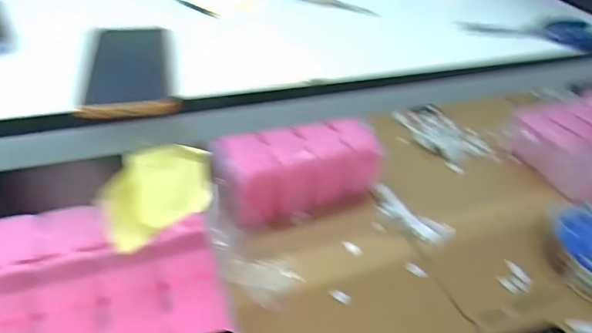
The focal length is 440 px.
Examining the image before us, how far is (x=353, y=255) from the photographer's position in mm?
829

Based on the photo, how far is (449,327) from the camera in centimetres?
73.2

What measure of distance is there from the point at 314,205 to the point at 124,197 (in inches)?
21.61

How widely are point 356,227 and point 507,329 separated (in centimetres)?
30.7

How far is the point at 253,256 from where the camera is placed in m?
0.870

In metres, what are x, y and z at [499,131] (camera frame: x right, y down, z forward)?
(0.468, -0.081, 1.023)

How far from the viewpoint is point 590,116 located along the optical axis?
894 millimetres

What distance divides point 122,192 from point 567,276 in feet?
2.433

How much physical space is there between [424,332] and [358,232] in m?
0.212

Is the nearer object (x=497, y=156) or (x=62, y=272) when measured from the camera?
(x=62, y=272)

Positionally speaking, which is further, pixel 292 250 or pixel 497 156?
pixel 497 156

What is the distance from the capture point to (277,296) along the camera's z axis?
77.4cm

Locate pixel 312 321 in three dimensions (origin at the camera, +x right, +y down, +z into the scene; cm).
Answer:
(2.8, 26.7, 76.2)

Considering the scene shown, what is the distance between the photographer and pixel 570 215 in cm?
82.7

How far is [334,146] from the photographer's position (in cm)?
85.0

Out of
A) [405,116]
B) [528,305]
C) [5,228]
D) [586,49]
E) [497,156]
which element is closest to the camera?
[586,49]

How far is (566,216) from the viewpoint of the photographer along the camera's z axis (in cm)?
82.6

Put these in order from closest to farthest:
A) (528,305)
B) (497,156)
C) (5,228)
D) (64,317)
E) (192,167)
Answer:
(192,167) → (64,317) → (5,228) → (528,305) → (497,156)

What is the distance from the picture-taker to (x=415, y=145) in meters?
1.034

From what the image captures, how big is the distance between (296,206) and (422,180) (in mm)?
309

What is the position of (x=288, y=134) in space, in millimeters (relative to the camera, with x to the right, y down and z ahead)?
(-14, -62, 855)

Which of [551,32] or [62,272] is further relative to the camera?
[62,272]

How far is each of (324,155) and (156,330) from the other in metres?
0.427
